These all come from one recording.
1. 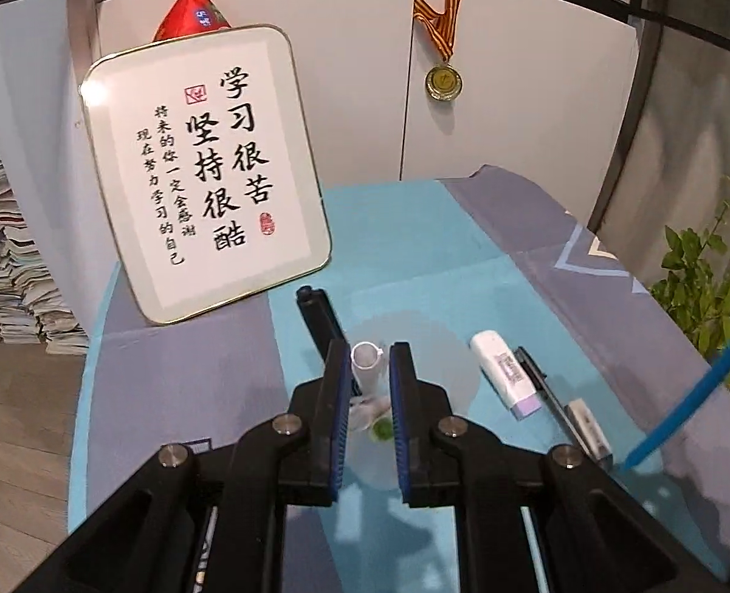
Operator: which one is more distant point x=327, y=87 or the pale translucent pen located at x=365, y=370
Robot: Point x=327, y=87
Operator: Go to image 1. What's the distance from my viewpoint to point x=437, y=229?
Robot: 41.4 centimetres
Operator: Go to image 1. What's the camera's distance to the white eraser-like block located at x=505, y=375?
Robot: 25.8 centimetres
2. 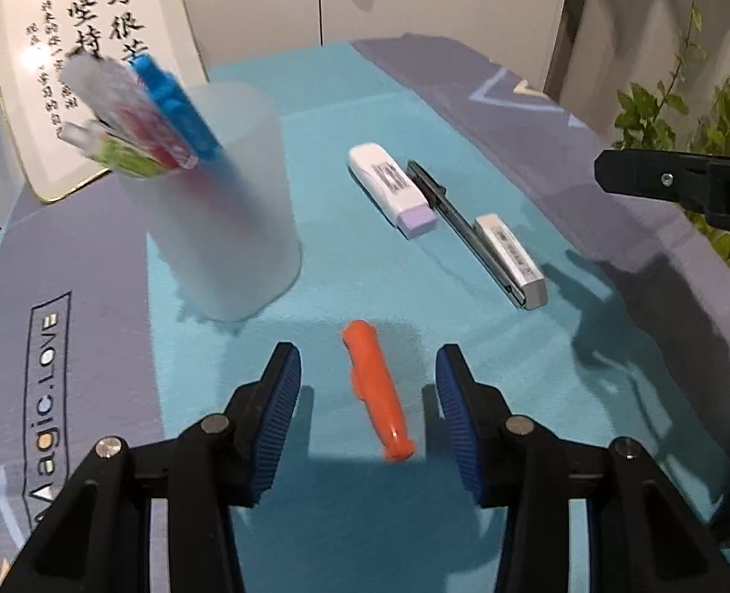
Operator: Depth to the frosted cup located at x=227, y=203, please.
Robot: 12.6 centimetres
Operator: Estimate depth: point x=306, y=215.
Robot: 22.2 centimetres
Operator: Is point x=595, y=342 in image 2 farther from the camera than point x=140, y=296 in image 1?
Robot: No
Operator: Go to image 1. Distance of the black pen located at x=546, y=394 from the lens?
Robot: 25.6 centimetres
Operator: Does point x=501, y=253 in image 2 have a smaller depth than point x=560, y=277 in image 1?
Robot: Yes
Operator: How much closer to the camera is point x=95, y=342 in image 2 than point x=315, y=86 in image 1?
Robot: 35.1 centimetres
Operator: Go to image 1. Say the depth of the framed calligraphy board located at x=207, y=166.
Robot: 27.8 centimetres
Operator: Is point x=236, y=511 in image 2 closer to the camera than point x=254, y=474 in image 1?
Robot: No
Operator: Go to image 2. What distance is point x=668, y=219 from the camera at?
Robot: 22.4 centimetres
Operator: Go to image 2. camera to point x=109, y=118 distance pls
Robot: 7.3 centimetres
